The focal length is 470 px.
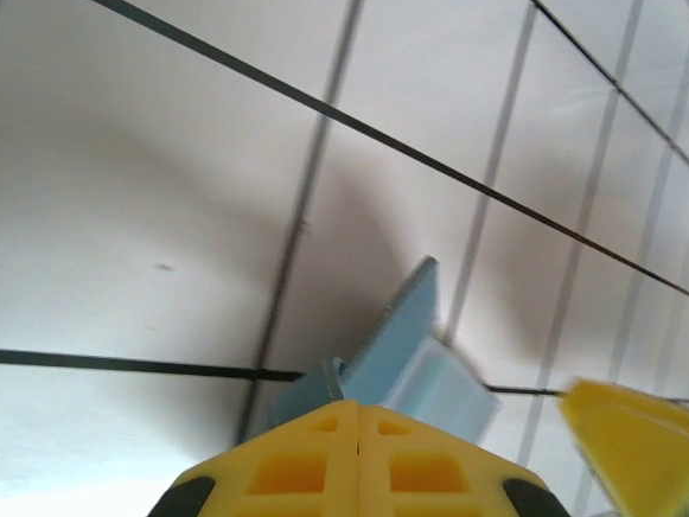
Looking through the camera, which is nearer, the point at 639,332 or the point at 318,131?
the point at 318,131

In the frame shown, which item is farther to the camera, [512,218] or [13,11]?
[512,218]

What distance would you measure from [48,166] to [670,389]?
0.509 metres

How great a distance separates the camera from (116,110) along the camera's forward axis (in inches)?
5.21

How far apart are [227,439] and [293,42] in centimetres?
14.1

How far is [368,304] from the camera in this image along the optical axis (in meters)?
0.197

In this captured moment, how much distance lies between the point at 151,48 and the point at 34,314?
0.268ft

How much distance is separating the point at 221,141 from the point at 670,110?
0.350 meters

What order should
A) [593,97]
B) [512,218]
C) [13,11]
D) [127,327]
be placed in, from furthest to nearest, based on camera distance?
[593,97] > [512,218] > [127,327] > [13,11]

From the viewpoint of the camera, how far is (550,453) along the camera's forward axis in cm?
31.0

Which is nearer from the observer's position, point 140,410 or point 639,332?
point 140,410

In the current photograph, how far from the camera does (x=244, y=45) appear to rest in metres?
0.151

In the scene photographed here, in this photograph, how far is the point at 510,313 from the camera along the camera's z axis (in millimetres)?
259

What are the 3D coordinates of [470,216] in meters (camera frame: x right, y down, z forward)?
(0.061, -0.020, 0.227)

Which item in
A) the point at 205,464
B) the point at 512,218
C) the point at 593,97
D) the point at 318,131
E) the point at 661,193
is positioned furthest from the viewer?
the point at 661,193

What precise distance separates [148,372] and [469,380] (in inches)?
6.23

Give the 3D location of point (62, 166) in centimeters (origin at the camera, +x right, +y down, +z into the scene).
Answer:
(-7.6, -2.5, 12.7)

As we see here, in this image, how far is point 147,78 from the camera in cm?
13.6

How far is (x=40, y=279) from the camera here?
0.419 feet

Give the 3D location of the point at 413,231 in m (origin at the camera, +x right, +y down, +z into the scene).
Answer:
(0.030, -0.012, 0.206)

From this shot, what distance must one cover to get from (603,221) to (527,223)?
0.286 ft

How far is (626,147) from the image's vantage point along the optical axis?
0.311 metres

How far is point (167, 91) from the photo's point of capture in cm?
14.0
